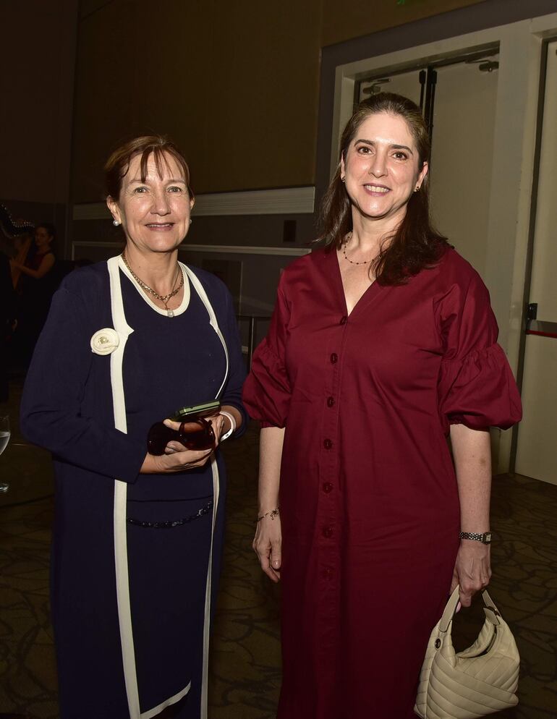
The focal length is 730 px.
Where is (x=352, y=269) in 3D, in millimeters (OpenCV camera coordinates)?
(173, -210, 1706)

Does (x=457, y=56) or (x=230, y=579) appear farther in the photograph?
(x=457, y=56)

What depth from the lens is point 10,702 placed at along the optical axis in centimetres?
222

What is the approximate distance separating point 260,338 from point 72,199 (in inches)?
193

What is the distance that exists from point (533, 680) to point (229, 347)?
63.1 inches

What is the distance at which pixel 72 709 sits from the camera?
154 centimetres

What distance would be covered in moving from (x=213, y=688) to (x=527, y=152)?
361 cm

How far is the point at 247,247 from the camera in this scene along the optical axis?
670 centimetres

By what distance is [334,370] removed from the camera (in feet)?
5.25

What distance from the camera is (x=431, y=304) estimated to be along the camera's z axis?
1.55 meters

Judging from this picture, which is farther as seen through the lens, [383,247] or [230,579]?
[230,579]

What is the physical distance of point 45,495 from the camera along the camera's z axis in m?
2.33

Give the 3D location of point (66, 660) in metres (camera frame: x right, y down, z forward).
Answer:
(-0.45, 0.64, 1.55)

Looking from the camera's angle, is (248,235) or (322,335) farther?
(248,235)

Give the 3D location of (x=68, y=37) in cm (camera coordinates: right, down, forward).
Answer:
(-283, -434, 986)

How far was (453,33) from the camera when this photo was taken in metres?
4.79

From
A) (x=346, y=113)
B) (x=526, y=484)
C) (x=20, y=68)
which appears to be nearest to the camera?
(x=526, y=484)

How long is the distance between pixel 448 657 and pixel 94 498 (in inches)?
31.3

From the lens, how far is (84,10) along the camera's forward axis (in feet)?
31.5

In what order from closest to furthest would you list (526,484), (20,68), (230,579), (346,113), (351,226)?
(351,226) < (230,579) < (526,484) < (346,113) < (20,68)

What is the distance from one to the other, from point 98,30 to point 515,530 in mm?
8229

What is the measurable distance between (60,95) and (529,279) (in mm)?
7660

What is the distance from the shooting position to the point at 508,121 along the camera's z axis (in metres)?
4.53
